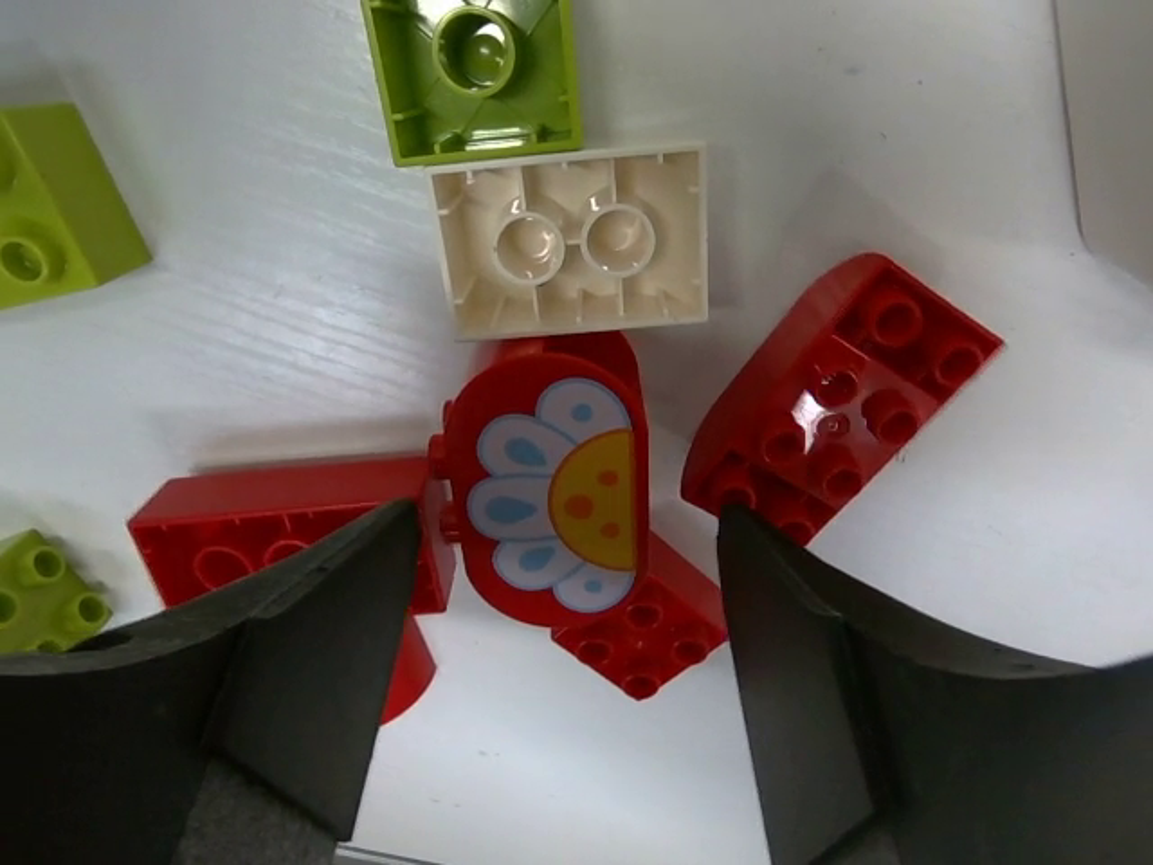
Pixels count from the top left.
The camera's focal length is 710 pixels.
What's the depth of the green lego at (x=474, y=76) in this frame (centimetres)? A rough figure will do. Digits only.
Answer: 12
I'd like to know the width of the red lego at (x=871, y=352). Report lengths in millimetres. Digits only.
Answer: 35
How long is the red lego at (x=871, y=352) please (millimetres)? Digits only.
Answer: 61
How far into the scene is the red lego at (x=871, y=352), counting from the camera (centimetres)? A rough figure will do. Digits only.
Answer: 14
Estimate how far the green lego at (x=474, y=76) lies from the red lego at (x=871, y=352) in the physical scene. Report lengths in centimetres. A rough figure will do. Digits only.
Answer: 9
